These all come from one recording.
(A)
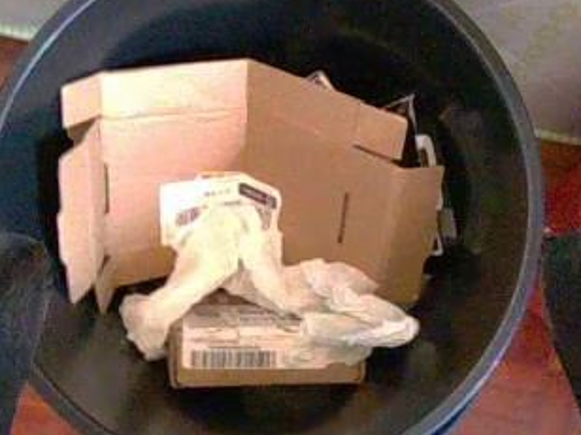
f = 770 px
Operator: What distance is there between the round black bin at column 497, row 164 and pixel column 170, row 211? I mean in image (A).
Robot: 22.4 centimetres
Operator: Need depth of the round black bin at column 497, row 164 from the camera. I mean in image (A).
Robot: 43.5 centimetres
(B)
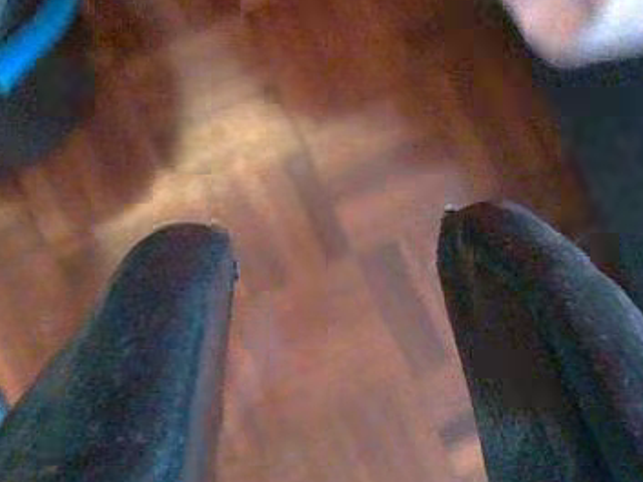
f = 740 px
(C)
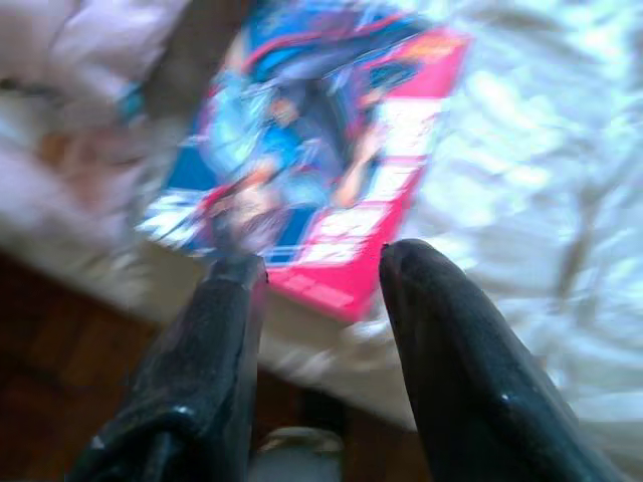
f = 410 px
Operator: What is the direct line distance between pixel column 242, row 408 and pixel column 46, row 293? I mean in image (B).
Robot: 20.9 centimetres
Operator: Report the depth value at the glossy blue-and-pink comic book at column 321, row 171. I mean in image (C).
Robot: 25.4 centimetres
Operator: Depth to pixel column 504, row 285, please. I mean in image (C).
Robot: 25.8 centimetres
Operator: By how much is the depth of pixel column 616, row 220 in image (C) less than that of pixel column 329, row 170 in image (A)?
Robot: 23.5 centimetres
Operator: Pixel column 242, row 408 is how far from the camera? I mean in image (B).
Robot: 68.3 centimetres
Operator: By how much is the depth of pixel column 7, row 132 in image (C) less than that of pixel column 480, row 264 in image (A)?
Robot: 21.6 centimetres
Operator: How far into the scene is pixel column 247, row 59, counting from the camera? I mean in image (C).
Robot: 25.9 centimetres
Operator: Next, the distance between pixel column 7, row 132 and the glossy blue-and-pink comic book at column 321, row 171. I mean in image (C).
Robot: 18.5 centimetres
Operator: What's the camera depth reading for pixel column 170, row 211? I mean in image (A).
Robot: 53.0 centimetres
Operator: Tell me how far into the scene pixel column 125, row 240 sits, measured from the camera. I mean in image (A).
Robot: 52.7 centimetres
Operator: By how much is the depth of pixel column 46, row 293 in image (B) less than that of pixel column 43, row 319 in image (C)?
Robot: 19.7 centimetres
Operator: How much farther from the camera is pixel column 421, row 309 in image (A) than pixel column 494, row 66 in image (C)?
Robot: 21.1 centimetres
